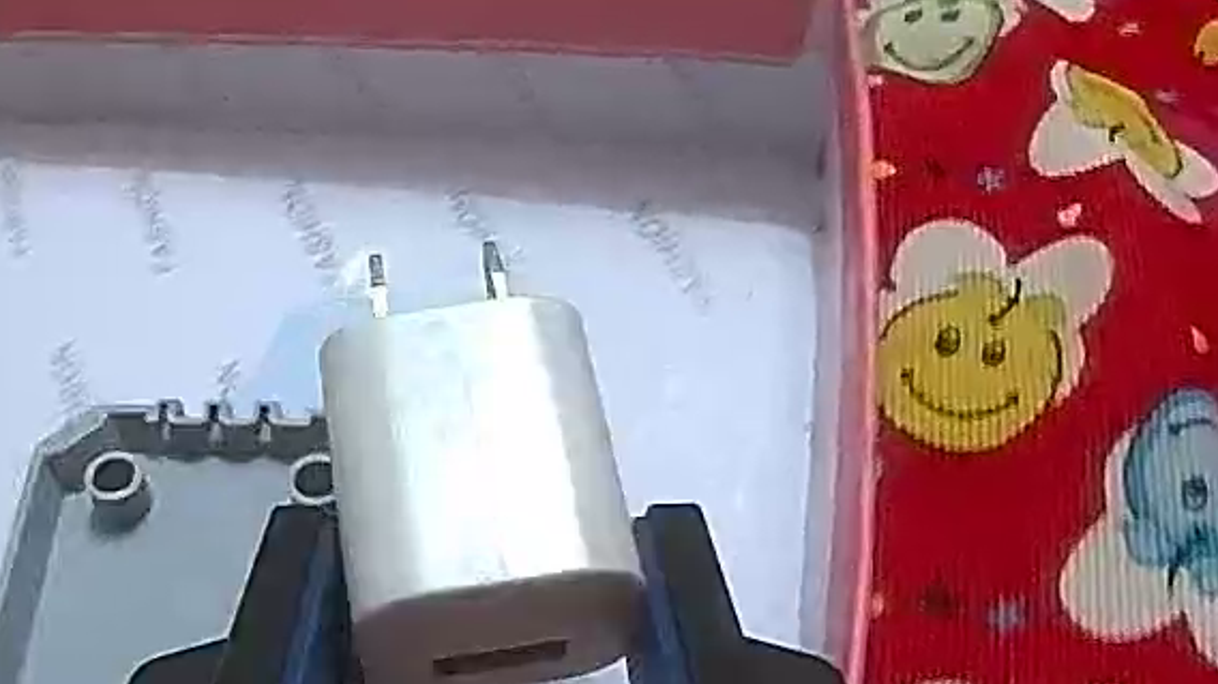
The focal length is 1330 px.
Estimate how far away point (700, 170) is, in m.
0.193
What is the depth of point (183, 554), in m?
0.141
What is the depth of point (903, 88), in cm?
21.2
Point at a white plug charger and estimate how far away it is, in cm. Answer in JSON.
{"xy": [487, 543], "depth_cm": 10.4}
